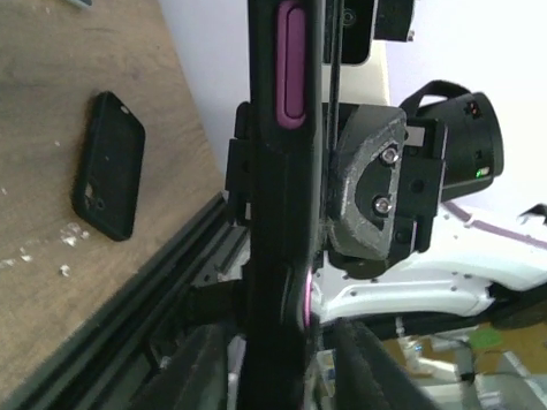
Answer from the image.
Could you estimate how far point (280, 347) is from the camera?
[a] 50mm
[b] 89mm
b
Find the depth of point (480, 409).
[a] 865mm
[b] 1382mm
a
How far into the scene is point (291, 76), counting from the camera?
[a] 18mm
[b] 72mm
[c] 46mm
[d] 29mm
b
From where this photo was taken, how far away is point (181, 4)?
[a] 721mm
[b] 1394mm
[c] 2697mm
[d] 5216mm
a
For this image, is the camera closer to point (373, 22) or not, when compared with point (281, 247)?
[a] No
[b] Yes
a
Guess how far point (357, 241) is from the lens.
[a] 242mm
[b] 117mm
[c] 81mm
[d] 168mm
d
